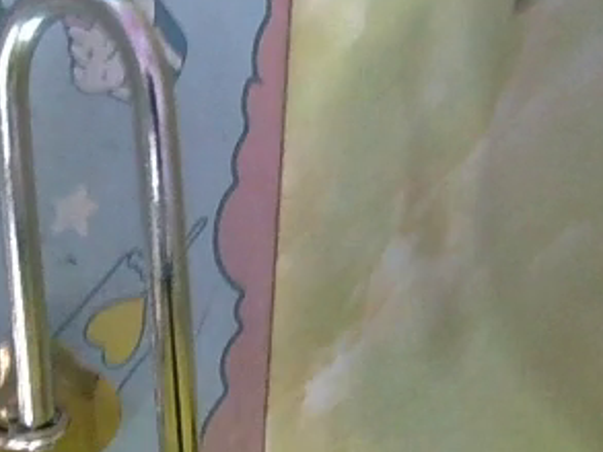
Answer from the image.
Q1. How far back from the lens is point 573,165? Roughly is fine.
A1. The camera is 0.09 m from point 573,165.

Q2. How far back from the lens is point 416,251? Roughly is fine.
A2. The camera is 0.11 m from point 416,251.

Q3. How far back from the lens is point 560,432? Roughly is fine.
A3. The camera is 0.09 m from point 560,432.

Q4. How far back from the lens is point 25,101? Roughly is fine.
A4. The camera is 0.09 m from point 25,101.

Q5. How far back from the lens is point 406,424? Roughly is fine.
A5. The camera is 0.11 m from point 406,424.

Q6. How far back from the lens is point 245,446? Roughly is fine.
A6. The camera is 0.13 m from point 245,446.

